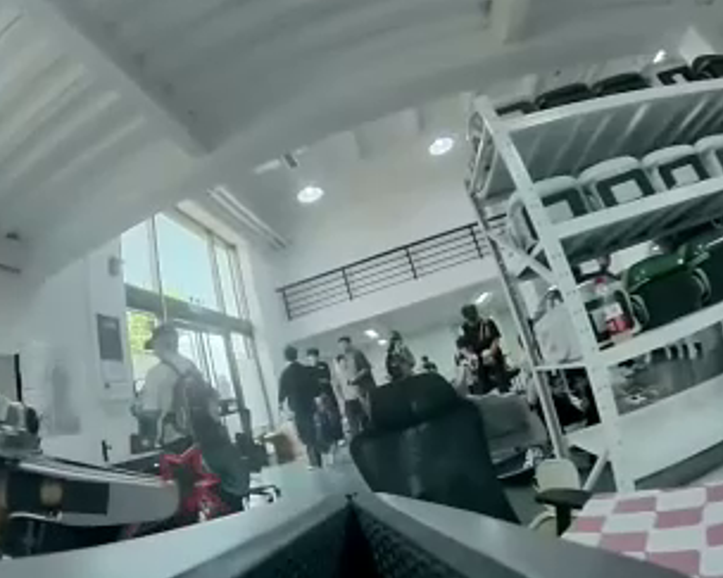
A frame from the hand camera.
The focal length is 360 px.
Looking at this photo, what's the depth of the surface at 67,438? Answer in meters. 2.351 meters
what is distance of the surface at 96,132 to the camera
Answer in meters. 1.802 meters
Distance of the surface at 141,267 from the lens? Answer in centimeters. 437.9 centimeters
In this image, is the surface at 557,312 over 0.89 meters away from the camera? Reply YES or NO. YES
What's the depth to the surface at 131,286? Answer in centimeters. 410.1 centimeters
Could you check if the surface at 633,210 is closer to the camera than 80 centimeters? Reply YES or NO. NO
